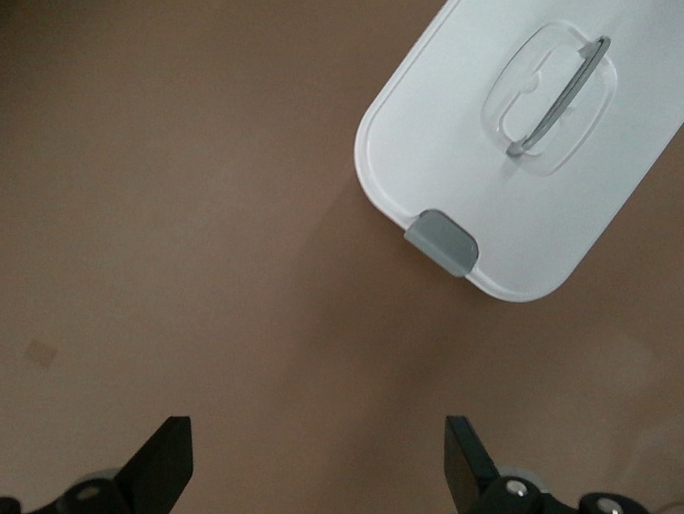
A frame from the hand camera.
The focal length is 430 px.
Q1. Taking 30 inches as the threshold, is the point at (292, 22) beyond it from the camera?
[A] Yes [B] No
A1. B

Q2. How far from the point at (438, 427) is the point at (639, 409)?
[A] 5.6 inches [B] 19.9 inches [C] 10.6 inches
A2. C

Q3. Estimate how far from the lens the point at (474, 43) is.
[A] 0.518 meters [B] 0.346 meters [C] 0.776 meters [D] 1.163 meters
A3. B

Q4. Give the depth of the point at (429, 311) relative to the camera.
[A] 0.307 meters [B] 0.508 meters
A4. B

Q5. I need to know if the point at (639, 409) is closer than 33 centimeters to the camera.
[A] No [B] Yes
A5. A

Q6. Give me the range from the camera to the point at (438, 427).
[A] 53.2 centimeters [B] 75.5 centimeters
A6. A

